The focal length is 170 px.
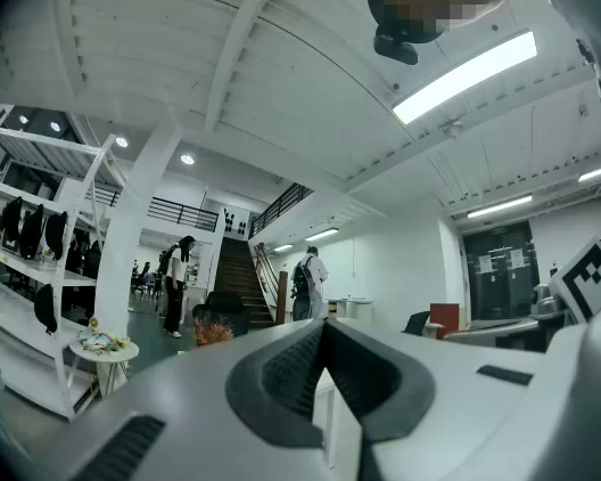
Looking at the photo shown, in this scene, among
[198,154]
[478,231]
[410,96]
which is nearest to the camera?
[410,96]

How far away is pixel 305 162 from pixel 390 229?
206.0 cm

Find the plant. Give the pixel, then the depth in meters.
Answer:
(213, 331), 0.802 meters

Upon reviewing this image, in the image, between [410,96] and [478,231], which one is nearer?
[410,96]

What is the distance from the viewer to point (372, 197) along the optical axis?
9.252ft

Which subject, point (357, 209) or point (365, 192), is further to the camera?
point (357, 209)

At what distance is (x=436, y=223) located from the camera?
7.435 feet

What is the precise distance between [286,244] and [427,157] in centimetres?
458.7

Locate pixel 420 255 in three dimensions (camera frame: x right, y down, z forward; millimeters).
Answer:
(1966, 266, 2417)

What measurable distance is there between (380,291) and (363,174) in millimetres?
2122

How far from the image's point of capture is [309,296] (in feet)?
7.928

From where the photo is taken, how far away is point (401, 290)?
2589 millimetres

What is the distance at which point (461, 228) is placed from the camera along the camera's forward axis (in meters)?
3.293

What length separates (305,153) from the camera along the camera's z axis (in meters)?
2.021

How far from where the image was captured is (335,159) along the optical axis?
80.71 inches

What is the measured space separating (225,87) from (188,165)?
603.4 cm

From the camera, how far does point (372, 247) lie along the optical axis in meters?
3.311

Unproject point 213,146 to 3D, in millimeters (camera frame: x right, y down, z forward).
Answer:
(-982, -1022, 1681)
